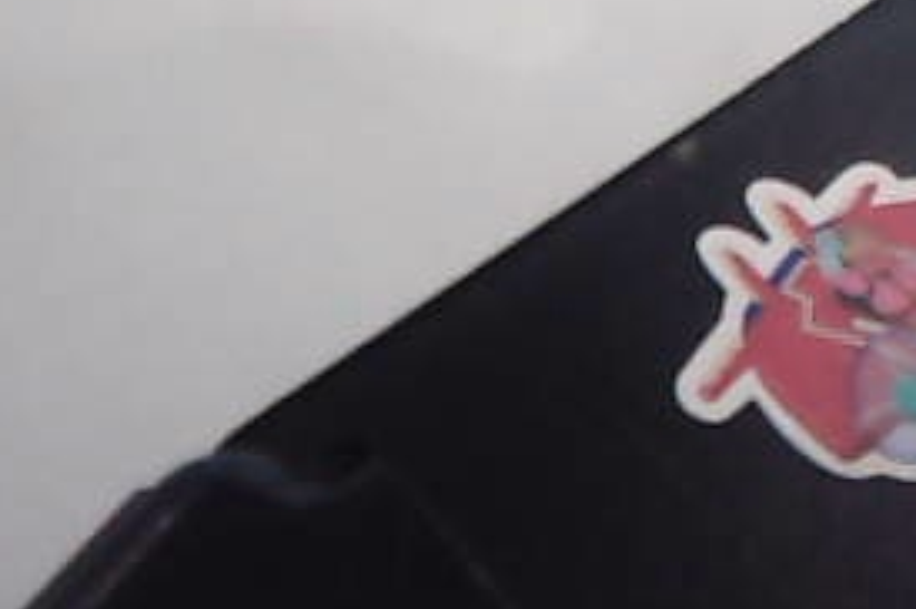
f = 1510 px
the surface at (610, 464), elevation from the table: 0.03 m.
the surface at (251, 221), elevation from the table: 0.00 m.
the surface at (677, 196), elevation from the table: 0.03 m.
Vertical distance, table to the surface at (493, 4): 0.00 m.
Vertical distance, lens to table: 0.15 m.
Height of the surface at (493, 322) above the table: 0.03 m.
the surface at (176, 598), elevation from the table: 0.04 m.
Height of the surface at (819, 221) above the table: 0.03 m.
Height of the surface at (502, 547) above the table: 0.03 m.
